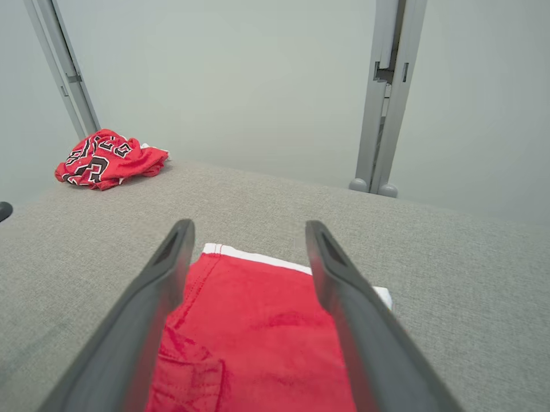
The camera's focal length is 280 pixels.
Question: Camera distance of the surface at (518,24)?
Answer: The surface at (518,24) sits 0.477 m from the camera.

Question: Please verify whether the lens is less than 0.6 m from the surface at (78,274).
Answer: yes

